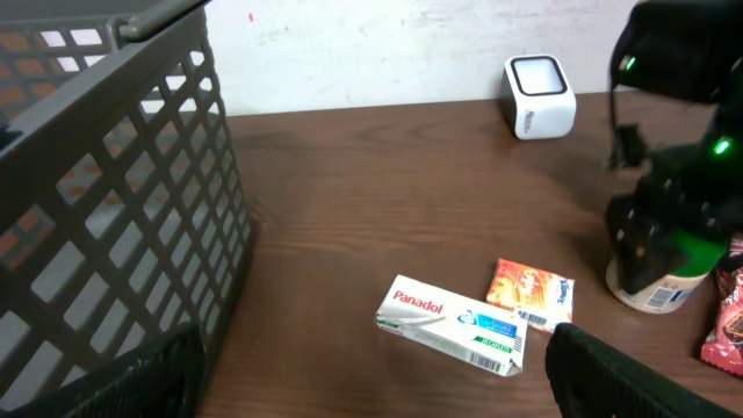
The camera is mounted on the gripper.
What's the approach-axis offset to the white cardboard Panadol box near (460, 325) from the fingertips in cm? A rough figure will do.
about 18 cm
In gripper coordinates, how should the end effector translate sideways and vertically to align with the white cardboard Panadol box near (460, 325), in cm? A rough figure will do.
right 8 cm, then down 17 cm
